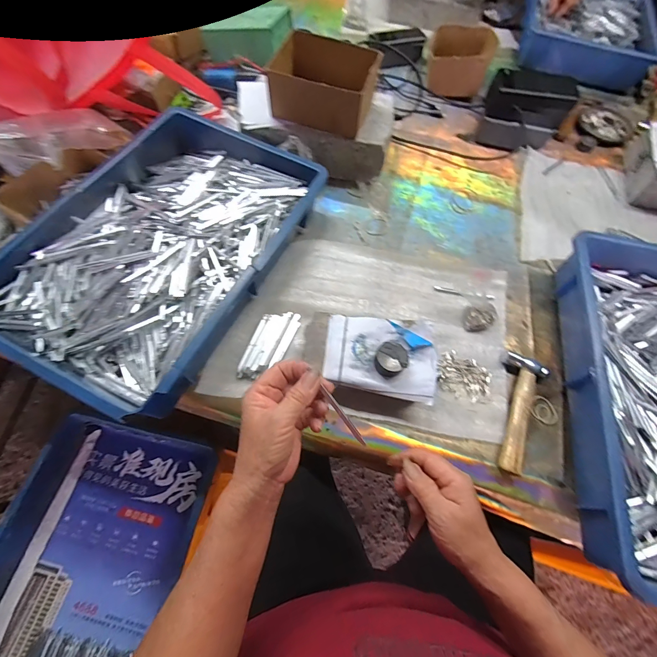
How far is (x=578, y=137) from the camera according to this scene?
64.8cm

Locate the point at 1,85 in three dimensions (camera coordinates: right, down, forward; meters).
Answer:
(-0.440, -0.327, 0.438)

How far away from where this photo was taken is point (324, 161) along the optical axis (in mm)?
552

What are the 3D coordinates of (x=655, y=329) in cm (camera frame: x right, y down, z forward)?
(45.4, 0.2, 45.2)

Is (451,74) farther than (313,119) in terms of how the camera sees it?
Yes

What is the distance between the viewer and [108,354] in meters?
0.40

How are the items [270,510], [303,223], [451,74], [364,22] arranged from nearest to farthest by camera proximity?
1. [270,510]
2. [303,223]
3. [451,74]
4. [364,22]

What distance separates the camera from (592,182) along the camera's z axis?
602 mm

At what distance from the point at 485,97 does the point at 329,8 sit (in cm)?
48.4

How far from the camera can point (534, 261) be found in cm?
52.0

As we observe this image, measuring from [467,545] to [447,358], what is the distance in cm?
23.5

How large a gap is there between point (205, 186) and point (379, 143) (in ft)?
0.91

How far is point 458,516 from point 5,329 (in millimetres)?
517

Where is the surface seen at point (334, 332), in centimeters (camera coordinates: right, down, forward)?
(0.8, 0.5, 41.4)

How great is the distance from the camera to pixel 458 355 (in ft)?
1.50

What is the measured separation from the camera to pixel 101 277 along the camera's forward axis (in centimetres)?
40.9

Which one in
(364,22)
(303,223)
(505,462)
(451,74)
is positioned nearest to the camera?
(505,462)

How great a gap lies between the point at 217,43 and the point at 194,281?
0.51 m

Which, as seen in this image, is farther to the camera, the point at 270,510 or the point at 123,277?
the point at 123,277

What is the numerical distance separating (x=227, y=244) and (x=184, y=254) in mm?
59

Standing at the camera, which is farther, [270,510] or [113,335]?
[113,335]

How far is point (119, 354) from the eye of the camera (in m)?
0.40

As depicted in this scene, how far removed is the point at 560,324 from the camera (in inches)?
18.86
